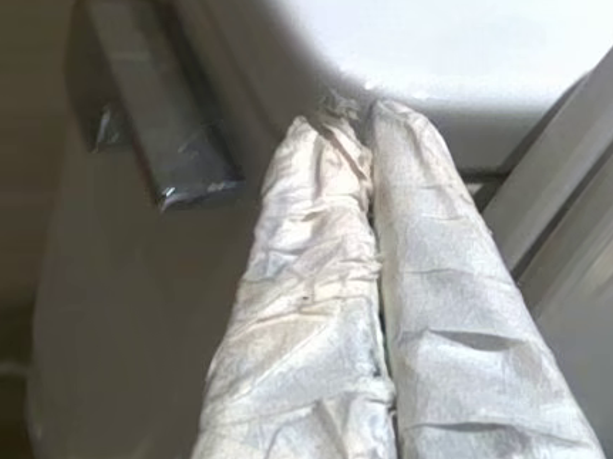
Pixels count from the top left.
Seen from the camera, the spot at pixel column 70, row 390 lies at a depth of 455 millimeters.
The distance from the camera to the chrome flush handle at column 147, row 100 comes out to 269 millimeters.
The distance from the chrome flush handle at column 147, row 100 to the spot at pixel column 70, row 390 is 230 millimeters.
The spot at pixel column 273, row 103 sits 244 millimeters from the camera.
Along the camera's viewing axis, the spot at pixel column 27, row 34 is 490 millimeters out.
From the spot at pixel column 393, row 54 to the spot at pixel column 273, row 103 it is 34 millimeters.
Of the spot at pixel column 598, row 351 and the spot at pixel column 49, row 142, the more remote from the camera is the spot at pixel column 49, row 142.
